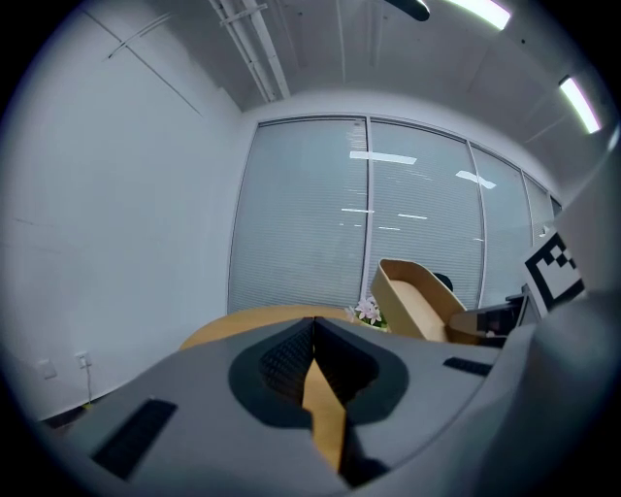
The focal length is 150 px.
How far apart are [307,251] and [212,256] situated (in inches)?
28.49

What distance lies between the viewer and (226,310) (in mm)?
1059

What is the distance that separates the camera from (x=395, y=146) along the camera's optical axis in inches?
36.88

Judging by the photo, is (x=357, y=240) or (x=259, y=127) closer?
(x=357, y=240)

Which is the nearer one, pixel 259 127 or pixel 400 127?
pixel 400 127

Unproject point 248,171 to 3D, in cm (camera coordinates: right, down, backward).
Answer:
(-53.1, -65.6, -109.2)

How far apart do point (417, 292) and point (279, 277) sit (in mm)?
915

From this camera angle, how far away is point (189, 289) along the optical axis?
0.80 m

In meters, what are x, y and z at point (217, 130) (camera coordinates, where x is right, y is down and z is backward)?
(-0.786, -0.992, -0.896)

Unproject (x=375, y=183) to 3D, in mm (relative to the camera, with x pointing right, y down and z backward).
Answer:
(453, -469, -954)

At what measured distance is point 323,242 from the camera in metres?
0.99

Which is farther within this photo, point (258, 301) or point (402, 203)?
point (258, 301)

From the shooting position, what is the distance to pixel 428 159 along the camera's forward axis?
89.4 centimetres

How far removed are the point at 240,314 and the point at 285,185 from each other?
0.91 metres

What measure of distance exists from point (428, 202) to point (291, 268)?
3.689ft

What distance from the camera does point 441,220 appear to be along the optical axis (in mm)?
875

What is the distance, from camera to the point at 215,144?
3.000 ft

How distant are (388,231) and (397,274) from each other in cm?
81.1

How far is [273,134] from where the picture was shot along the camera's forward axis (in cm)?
107.9

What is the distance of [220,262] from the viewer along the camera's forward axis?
1039mm

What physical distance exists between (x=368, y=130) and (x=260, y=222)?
1.16m
